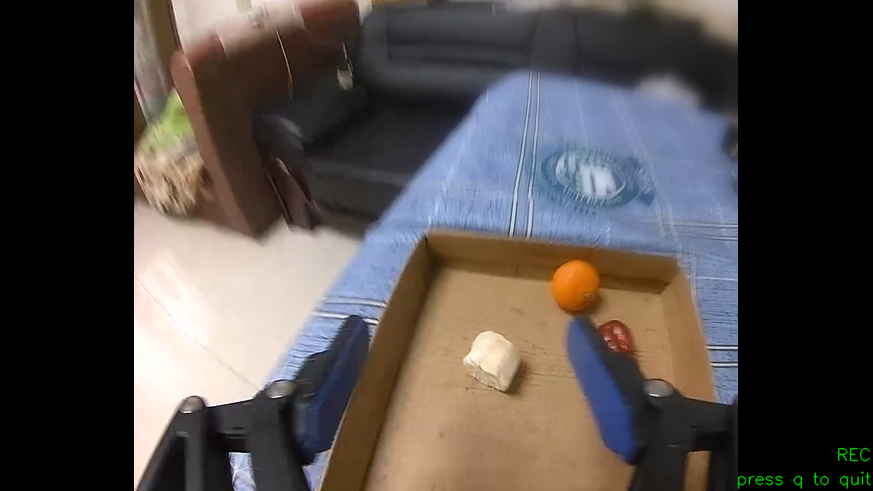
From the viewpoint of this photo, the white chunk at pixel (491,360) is 18.3 centimetres away.
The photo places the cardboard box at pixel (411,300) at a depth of 22.8 centimetres.
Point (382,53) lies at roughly 129.3 centimetres from the camera.
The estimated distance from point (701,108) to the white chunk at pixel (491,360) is 128.6 centimetres.
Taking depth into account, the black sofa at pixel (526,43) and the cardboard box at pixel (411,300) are 120.3 centimetres apart.
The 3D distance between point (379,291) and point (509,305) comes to 9.7 centimetres.
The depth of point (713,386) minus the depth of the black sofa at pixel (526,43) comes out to -92.7 centimetres.
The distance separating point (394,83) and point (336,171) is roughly 50.2 centimetres.
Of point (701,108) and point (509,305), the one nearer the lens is point (509,305).
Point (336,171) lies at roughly 108.9 centimetres from the camera.
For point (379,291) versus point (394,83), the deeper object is point (394,83).
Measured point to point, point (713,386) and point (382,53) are 153.2 centimetres apart.
